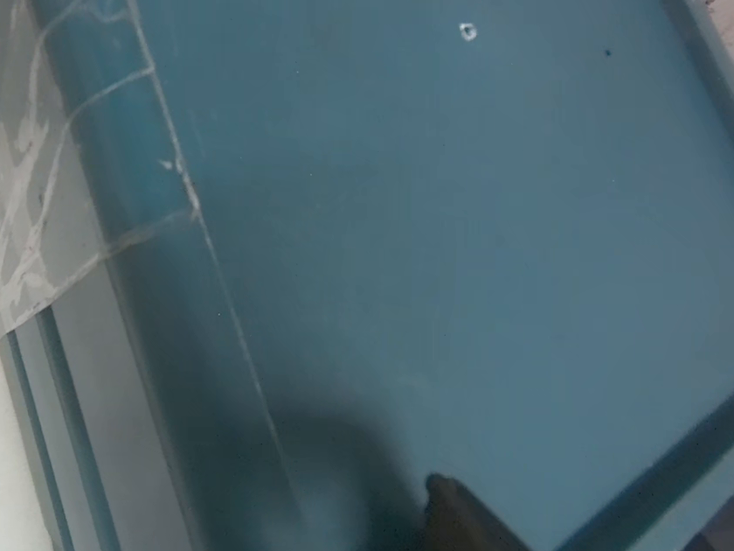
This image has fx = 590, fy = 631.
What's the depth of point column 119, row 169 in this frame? Approx. 0.083 m
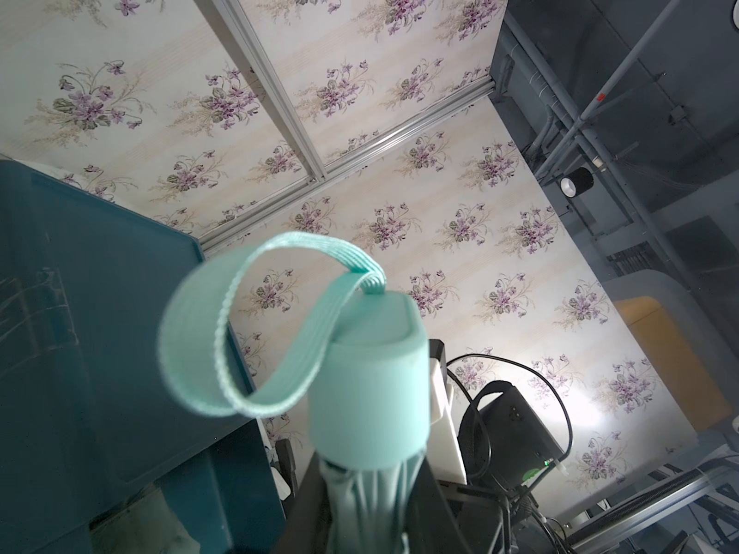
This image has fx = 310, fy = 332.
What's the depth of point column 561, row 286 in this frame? Approx. 0.859 m
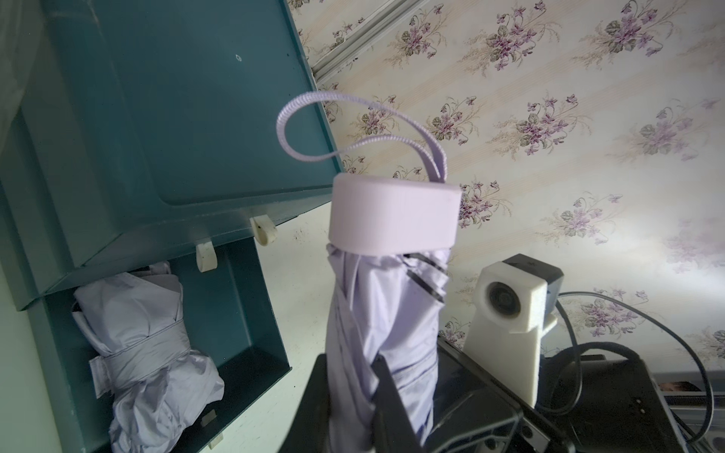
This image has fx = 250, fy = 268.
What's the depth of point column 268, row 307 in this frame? Approx. 0.337 m
